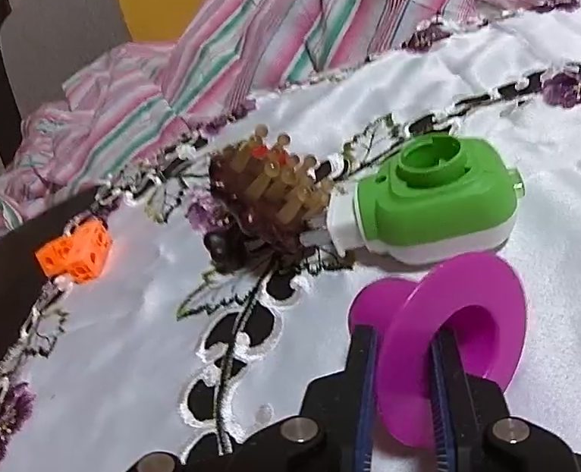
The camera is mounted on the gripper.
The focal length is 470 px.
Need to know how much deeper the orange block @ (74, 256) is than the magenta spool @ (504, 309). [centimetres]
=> by 17.7 cm
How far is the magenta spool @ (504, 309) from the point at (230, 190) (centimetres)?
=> Around 12.7 cm.
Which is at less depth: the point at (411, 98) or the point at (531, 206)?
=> The point at (531, 206) is closer to the camera.
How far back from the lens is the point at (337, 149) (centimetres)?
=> Looks like 29.2 cm.
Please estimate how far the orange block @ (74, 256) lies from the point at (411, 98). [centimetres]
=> Looks like 25.3 cm.
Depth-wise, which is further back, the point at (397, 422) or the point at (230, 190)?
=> It's the point at (230, 190).
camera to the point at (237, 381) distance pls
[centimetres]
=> Its depth is about 17.8 cm.
